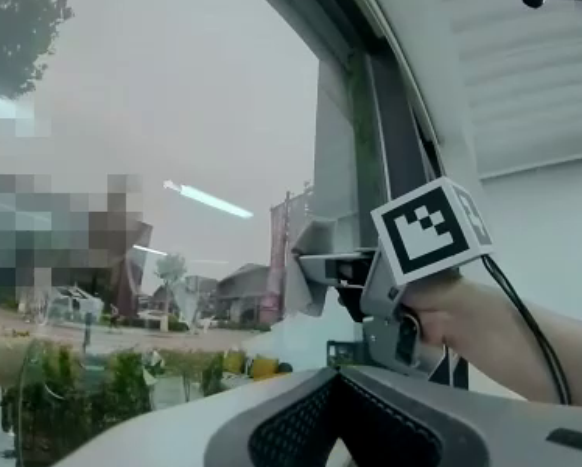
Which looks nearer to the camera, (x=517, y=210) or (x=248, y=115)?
(x=248, y=115)

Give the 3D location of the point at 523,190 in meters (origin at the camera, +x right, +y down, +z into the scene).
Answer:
(2.483, -0.534, 1.796)

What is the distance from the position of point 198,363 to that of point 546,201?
3.154m

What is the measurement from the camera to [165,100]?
459mm

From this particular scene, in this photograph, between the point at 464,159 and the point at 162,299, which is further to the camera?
the point at 464,159

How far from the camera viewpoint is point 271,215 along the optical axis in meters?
0.597

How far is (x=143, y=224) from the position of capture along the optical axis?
0.397 m

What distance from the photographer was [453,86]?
1.172m

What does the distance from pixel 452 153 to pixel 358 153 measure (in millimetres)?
1205

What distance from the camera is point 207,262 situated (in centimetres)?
46.4

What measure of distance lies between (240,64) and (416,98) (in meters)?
0.724

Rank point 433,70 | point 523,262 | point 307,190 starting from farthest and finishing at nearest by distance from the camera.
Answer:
point 523,262, point 433,70, point 307,190

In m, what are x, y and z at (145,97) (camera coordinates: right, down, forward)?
(-0.305, -0.280, 0.426)

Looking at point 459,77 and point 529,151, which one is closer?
point 459,77

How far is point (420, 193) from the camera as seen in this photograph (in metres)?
0.169

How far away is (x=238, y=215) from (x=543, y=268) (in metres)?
2.798

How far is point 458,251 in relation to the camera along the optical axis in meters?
0.145

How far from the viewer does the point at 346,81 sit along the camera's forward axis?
39.65 inches

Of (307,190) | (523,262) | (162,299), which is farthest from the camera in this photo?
(523,262)

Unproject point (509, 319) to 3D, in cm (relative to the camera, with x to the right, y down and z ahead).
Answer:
(17.6, 6.9, 13.3)

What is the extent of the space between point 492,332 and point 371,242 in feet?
1.740

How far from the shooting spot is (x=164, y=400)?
1.094ft

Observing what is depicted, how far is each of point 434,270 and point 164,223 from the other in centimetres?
44.0
